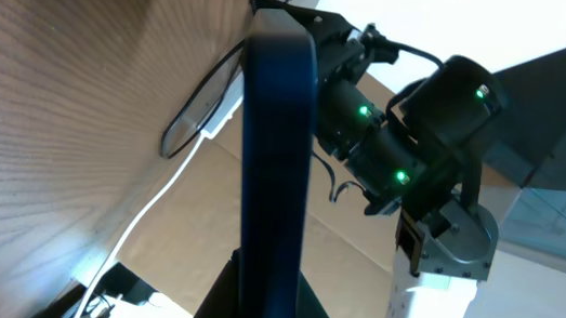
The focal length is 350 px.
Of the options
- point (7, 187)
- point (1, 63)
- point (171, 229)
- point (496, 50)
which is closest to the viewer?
point (1, 63)

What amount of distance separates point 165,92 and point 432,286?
0.267 metres

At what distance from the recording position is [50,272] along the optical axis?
339 mm

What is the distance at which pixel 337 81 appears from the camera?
300 mm

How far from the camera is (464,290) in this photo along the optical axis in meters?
0.295

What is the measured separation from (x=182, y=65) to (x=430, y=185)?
0.215 meters

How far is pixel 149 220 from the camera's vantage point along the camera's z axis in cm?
94.5

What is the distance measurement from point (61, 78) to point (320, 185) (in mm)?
856

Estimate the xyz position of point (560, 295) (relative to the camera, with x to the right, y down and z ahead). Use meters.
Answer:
(1.381, 0.685, 1.825)

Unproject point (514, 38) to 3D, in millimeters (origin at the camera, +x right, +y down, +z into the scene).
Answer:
(372, -195, 580)

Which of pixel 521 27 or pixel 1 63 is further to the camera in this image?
pixel 521 27

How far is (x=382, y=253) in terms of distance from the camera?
973 mm

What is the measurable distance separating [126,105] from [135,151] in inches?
4.25

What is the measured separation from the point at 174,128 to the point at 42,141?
0.236 meters

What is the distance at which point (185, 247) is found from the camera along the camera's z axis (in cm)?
95.6

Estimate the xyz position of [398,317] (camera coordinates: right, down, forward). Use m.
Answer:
(0.101, 0.140, 0.315)

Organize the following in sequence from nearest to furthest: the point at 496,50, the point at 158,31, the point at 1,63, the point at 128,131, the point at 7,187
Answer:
the point at 1,63
the point at 7,187
the point at 158,31
the point at 128,131
the point at 496,50

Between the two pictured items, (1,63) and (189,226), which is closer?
(1,63)

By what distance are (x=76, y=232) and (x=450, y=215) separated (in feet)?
1.069

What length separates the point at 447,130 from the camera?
0.890 feet

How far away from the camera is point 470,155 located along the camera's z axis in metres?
0.277

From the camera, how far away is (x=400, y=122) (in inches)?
11.60
